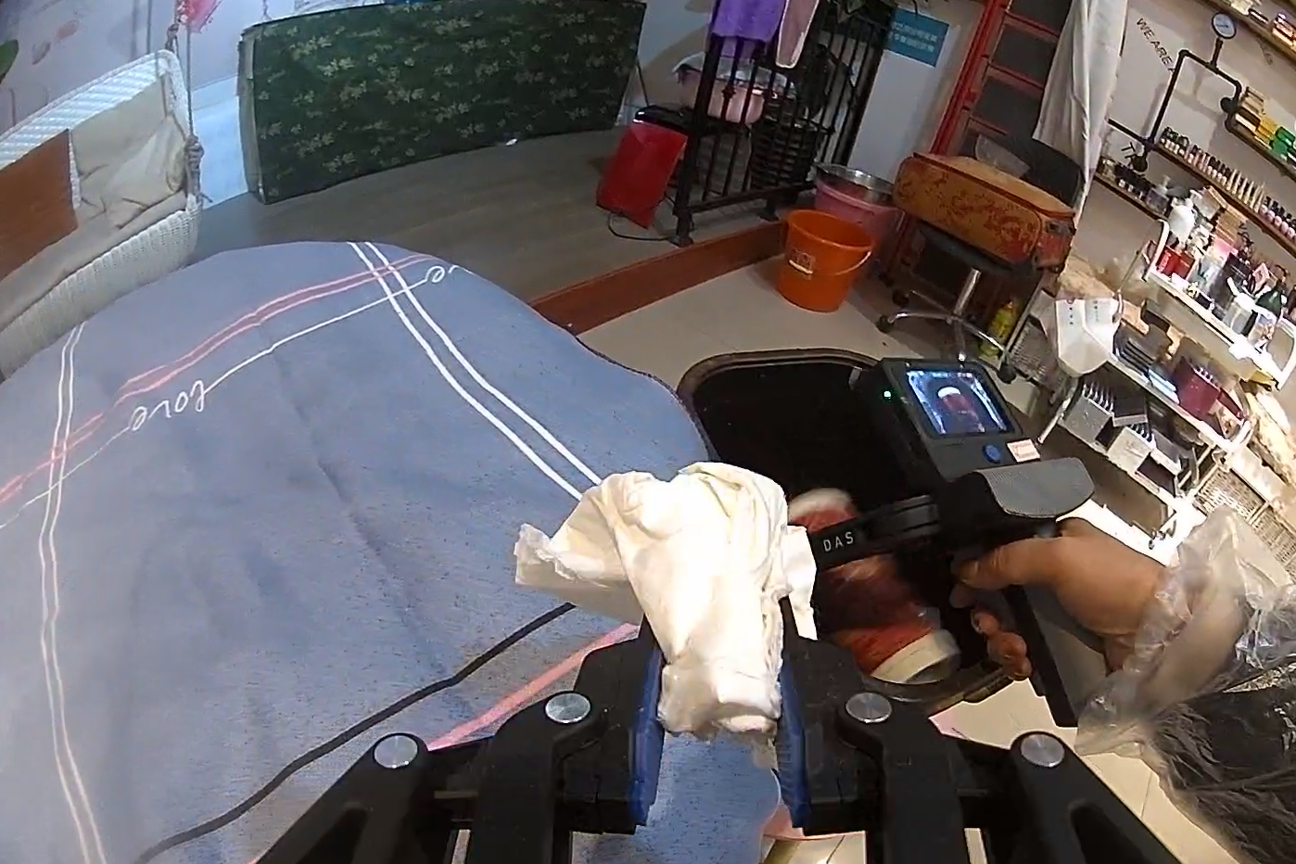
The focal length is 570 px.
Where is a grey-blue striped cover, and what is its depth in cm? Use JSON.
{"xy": [255, 484], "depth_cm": 21.6}
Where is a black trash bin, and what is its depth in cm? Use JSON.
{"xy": [765, 400], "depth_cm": 47.5}
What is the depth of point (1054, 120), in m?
1.406
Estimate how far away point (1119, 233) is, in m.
1.586
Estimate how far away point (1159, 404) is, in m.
1.297
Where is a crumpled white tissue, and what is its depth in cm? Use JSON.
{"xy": [691, 567], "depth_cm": 11.4}
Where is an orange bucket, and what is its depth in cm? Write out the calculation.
Position in the image: (822, 257)
Opposite edges: (782, 249), (861, 275)
Apparent size = √((861 - 782)² + (275 - 249)²) = 83 px
Real size ≈ 26.4 cm
Depth = focal length · real size / apparent size = 570 · 26.4 / 83 = 181.3 cm
